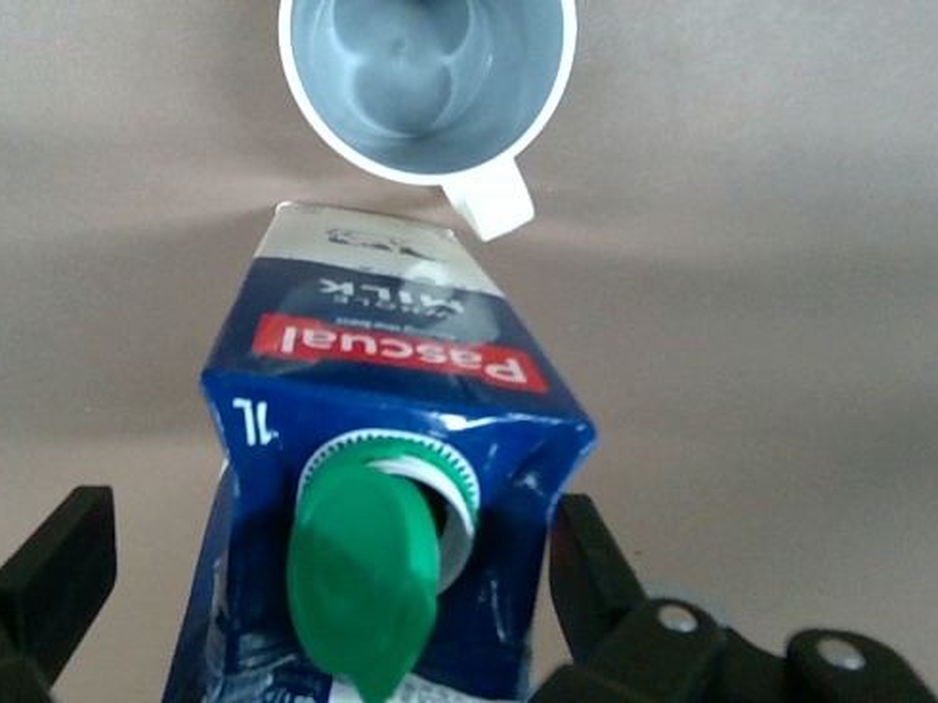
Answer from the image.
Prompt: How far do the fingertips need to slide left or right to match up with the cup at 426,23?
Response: right 2.8 cm

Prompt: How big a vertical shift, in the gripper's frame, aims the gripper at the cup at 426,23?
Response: up 14.0 cm

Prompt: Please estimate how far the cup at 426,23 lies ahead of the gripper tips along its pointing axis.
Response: 13.8 cm

